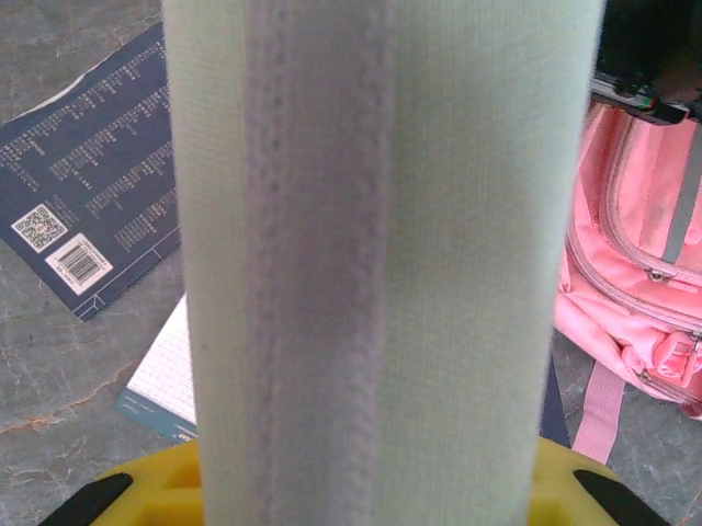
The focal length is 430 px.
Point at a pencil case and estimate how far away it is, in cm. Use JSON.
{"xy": [384, 263], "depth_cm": 4.8}
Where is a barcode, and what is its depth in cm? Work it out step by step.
Location: (79, 263)
Opposite edges: (63, 245), (95, 282)
Span in pixels = sqrt((95 - 63)^2 + (282 - 245)^2) = 49 px
Physical span ≈ 3.3 cm
Distance from the camera = focal length * physical span / span in pixels = 430 * 3.3 / 49 = 29.0 cm
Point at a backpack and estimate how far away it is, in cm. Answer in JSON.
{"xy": [636, 274], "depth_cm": 31.5}
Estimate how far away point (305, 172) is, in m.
0.047
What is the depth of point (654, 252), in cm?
30.5
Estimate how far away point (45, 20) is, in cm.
31.6
